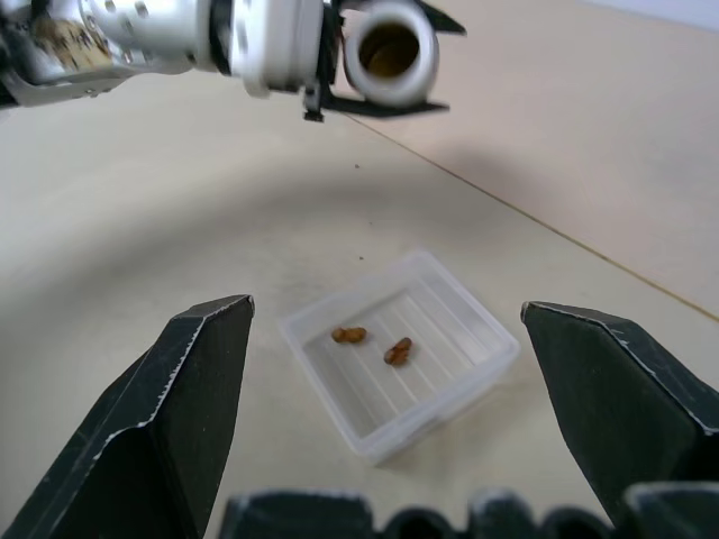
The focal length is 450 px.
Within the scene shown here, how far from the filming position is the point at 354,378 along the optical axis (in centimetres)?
26.1

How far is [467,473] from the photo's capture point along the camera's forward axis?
221mm

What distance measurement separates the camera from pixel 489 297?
289 millimetres

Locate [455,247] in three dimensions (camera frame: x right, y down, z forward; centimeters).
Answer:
(7.3, -1.4, 32.1)

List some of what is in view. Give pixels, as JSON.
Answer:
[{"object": "jar", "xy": [389, 51]}]

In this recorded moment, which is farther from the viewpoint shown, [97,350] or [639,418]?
[97,350]

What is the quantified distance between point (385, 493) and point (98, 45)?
283 mm

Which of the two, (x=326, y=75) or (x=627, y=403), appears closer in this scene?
(x=627, y=403)

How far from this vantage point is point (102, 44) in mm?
244

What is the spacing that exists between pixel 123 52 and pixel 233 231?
145mm

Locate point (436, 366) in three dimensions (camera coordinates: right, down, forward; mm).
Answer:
(49, 58, 261)

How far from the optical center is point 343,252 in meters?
0.329

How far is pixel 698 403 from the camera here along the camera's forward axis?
0.197 feet

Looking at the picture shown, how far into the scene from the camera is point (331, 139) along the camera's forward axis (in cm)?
42.8

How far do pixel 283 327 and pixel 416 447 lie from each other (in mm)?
111

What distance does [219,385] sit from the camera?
0.269 feet

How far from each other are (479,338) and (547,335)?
182mm

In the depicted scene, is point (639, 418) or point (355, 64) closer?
point (639, 418)
